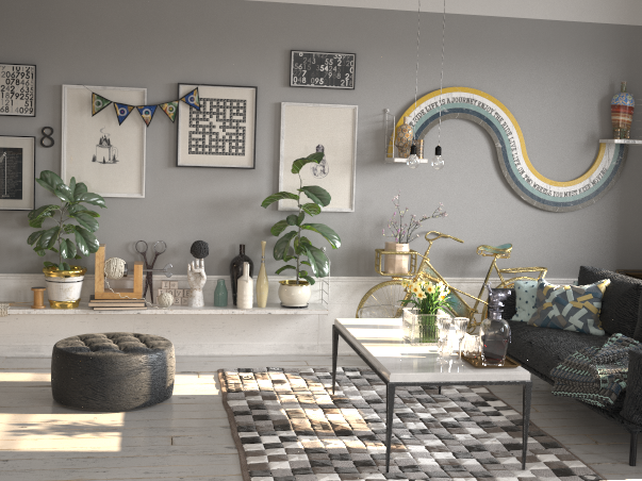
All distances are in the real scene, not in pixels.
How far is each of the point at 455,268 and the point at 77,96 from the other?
3109mm

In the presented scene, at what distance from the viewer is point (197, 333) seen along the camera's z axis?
23.1ft

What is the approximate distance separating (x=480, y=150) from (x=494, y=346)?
2.90 meters

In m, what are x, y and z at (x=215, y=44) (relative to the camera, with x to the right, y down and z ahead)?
(-0.77, -1.43, 6.85)

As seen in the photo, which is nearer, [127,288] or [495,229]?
[127,288]

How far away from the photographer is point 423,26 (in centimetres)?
710

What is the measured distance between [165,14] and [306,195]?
5.45ft

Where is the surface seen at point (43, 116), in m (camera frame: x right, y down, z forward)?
(-1.97, -0.88, 6.70)

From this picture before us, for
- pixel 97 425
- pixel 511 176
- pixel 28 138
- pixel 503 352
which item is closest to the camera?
pixel 503 352

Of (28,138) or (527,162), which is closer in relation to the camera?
(28,138)

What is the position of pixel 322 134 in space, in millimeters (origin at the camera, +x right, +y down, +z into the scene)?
(9, -793, 7029)

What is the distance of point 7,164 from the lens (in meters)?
6.68

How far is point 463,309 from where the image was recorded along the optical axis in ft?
23.5

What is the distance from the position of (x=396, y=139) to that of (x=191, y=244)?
1.73m

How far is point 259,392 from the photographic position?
5.94 meters

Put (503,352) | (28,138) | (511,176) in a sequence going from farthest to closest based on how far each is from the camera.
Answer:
(511,176), (28,138), (503,352)

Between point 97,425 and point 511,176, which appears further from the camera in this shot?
point 511,176

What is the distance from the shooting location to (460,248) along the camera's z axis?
7329 mm

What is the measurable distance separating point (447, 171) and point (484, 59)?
3.00 feet

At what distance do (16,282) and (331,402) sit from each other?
2.55 m

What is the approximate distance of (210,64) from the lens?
686cm

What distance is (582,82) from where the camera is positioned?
7361 mm

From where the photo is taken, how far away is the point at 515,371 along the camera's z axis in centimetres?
461
